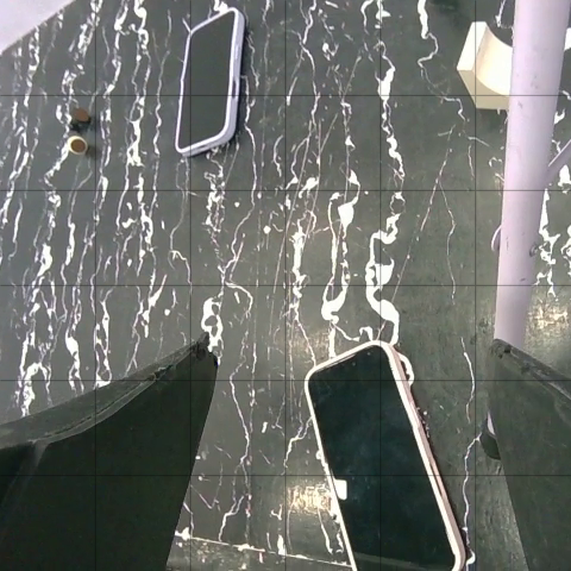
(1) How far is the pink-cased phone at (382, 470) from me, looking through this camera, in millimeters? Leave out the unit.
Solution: 301
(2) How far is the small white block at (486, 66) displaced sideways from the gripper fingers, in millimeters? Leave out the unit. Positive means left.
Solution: -86
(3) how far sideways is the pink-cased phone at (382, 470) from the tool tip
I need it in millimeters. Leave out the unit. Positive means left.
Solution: -21
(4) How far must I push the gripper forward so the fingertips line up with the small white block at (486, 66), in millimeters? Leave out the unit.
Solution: 218
